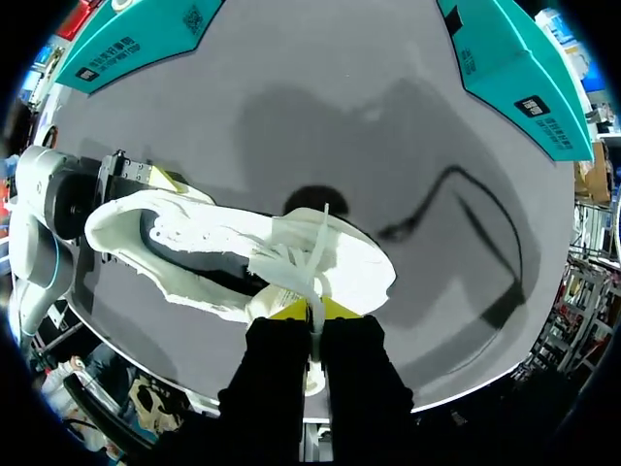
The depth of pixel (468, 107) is 197mm.
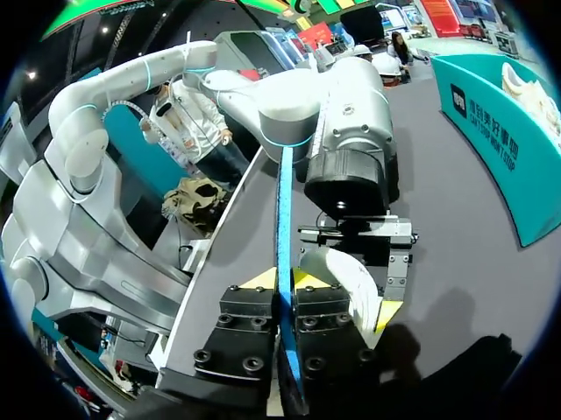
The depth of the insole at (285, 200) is 106mm.
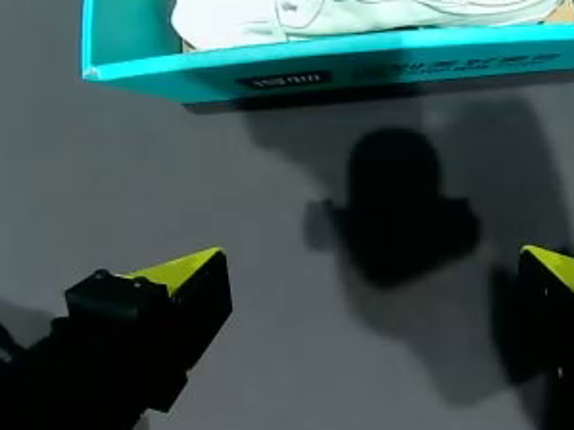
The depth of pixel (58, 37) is 347mm.
